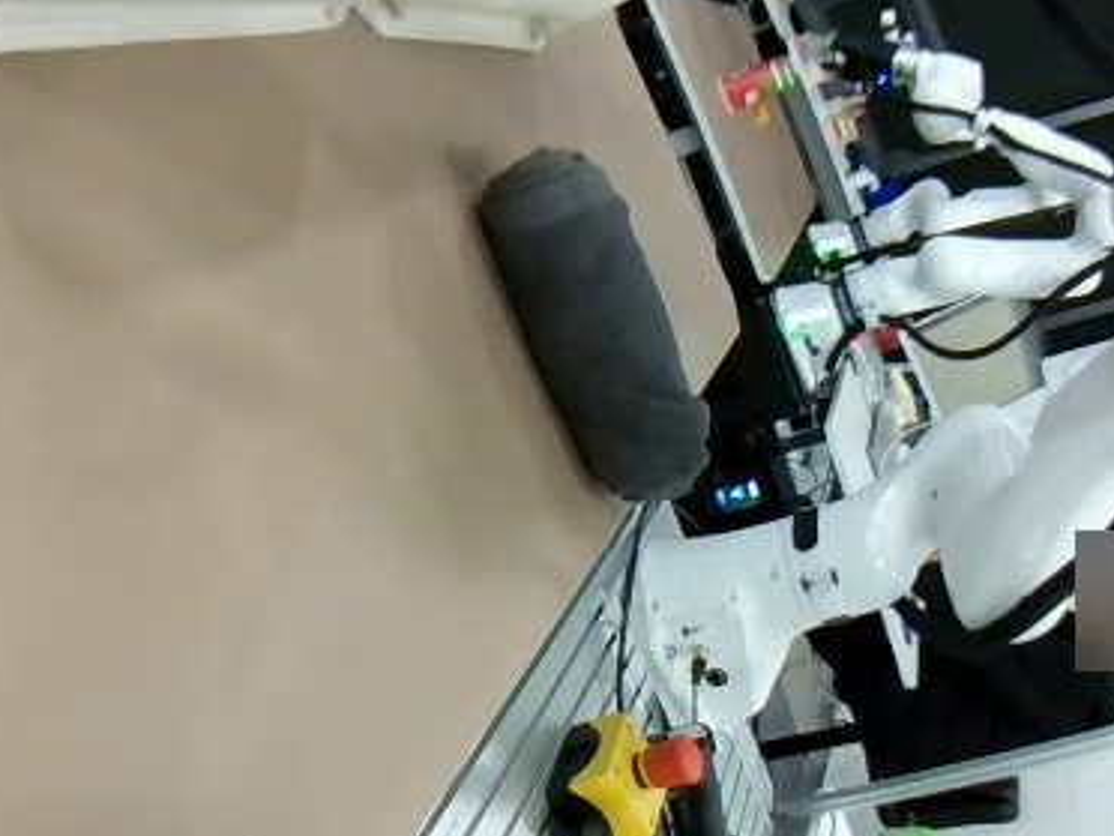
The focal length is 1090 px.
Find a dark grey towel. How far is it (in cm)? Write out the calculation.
Location: (564, 247)
Endpoints: (529, 157), (665, 500)
Apparent size = √((665 - 529)² + (500 - 157)²) = 369 px
Physical size ≈ 21.2 cm
Distance = focal length · physical size / apparent size = 1090 · 21.2 / 369 = 62.6 cm
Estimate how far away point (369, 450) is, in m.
0.442
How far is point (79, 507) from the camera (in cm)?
29.8
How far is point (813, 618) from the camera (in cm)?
101.2
